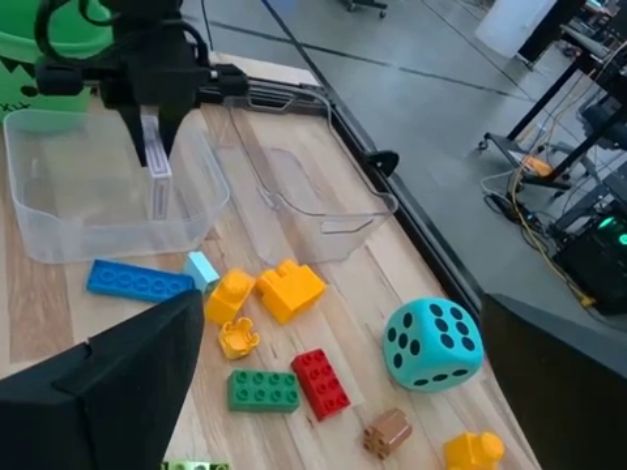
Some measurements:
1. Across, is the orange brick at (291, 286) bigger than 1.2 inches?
yes
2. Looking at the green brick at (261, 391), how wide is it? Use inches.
Somewhere near 1.4 inches.
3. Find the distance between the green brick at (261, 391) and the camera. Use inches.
Roughly 15.5 inches from the viewpoint.
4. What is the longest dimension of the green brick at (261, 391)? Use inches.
Probably 2.5 inches.
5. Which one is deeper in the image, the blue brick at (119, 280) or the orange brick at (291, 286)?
The orange brick sits farther back.
